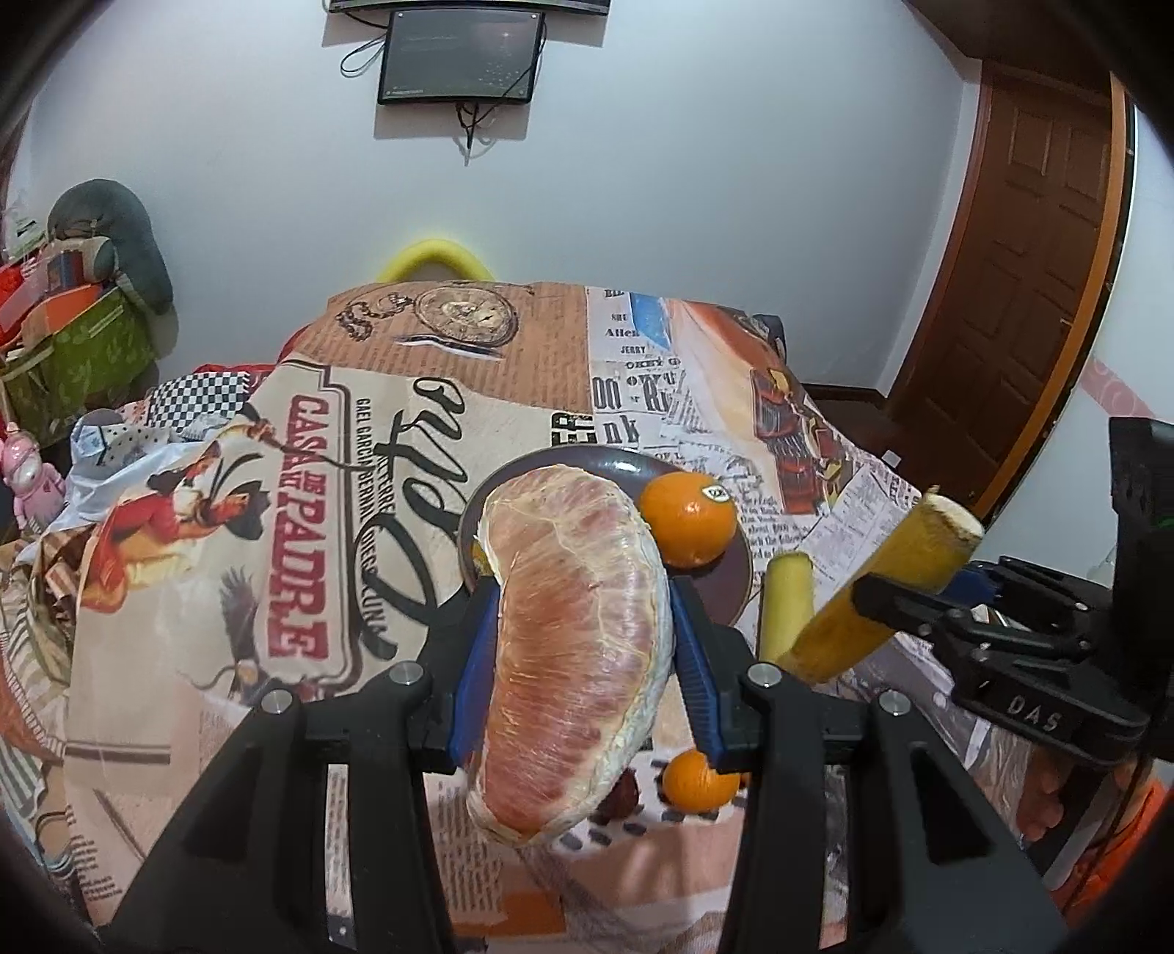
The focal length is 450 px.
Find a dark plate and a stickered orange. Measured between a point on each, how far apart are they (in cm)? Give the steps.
Dark plate: pixel (723, 584), depth ~ 27.9 cm
Stickered orange: pixel (690, 514), depth ~ 26.8 cm
Difference in the image plane ~ 5.4 cm
Depth difference = 27.9 - 26.8 = 1.1 cm
Straight-line distance = sqrt(difference in the image plane**2 + depth difference**2) = sqrt(5.4**2 + 1.1**2) = 5.5 cm
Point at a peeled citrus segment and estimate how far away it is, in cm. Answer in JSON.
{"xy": [585, 621], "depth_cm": 9.7}
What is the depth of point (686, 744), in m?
0.204
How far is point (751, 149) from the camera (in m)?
1.102
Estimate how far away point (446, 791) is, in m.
0.169
